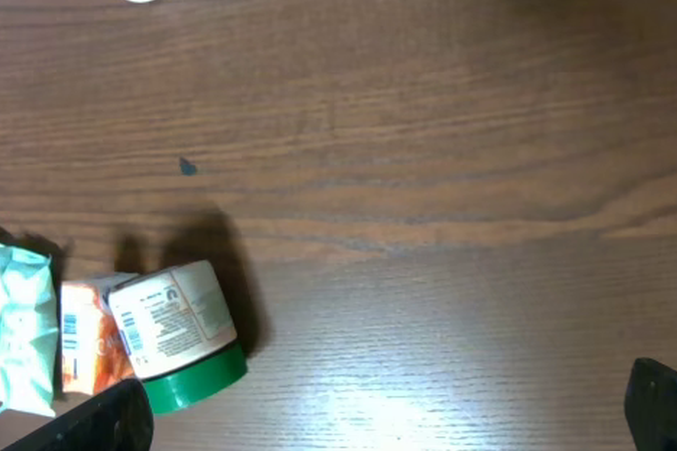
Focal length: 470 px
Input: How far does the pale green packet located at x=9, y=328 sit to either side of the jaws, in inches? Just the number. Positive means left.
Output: 10.8
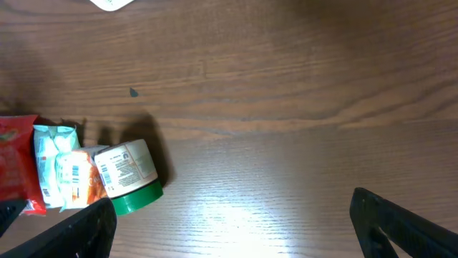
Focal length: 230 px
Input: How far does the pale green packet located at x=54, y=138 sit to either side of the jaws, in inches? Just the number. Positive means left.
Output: 10.1
